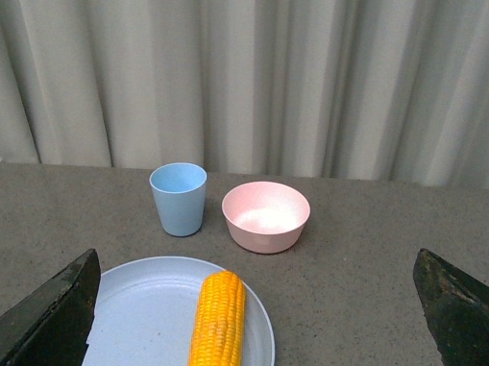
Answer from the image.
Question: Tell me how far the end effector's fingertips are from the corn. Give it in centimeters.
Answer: 26.4 centimeters

